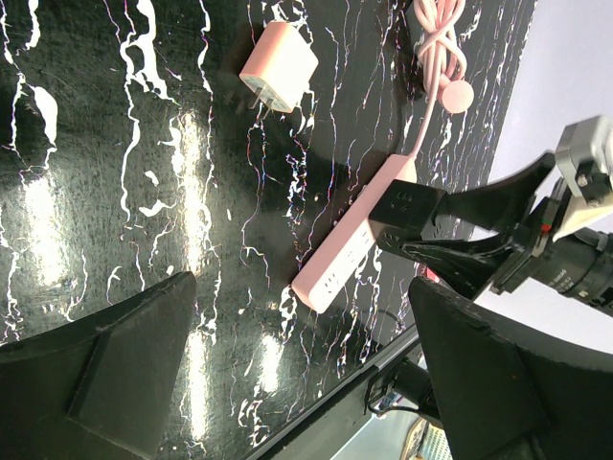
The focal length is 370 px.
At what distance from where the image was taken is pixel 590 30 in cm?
64.3

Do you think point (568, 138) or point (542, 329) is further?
point (542, 329)

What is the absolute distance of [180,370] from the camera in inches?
11.87

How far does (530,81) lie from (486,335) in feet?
2.63

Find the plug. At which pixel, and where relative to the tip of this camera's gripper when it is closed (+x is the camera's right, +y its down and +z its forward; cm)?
(278, 68), offset (-1.8, -12.7, 9.4)

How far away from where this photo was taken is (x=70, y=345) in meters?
0.07

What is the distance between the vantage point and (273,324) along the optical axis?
0.38 meters

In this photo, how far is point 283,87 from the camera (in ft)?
0.82

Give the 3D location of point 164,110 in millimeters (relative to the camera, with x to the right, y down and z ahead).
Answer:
(-87, -74, 224)

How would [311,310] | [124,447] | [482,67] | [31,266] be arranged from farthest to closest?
[482,67] → [311,310] → [31,266] → [124,447]

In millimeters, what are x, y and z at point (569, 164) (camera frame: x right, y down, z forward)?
(168, -44, 237)

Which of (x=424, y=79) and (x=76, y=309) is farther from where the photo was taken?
(x=424, y=79)

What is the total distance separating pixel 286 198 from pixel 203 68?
0.13 metres

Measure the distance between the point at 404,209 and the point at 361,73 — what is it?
137 millimetres

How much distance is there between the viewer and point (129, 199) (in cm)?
22.6

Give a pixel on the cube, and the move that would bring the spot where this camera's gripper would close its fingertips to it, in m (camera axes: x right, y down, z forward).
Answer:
[410,205], offset (0.104, -0.047, 0.222)

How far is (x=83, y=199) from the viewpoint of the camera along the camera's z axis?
0.678ft

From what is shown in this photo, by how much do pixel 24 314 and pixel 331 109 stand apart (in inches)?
10.70

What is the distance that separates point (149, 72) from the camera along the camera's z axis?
0.21m

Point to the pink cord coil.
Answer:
(440,43)
